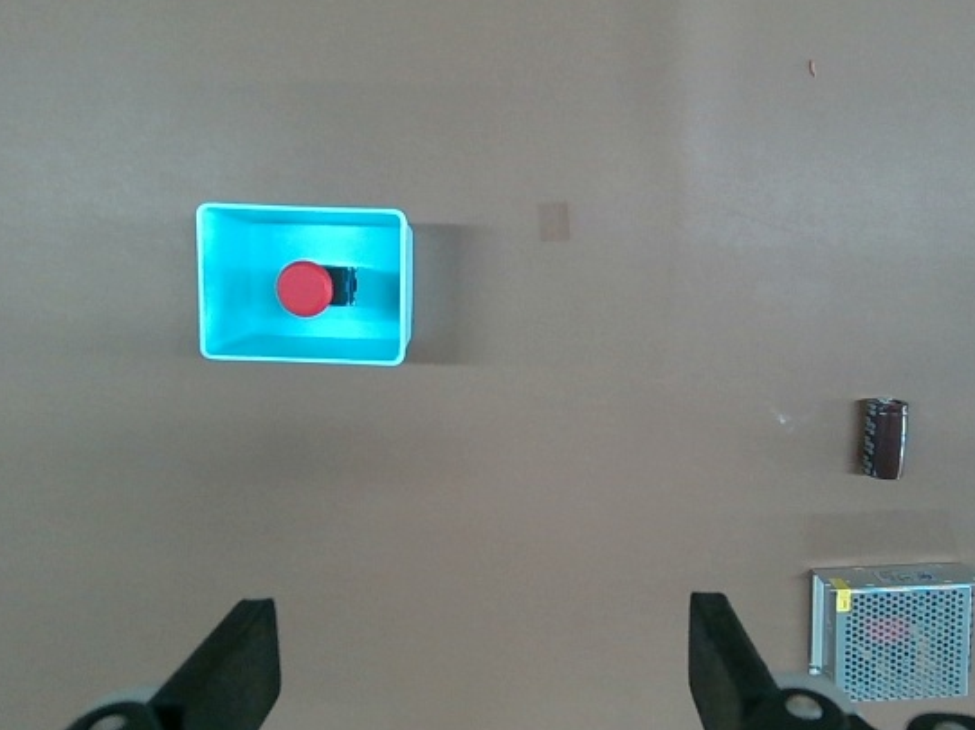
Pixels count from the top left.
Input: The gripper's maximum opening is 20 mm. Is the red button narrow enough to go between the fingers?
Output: No.
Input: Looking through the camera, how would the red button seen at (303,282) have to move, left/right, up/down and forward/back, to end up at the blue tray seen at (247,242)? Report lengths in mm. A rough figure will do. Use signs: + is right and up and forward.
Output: (-66, 38, 66)
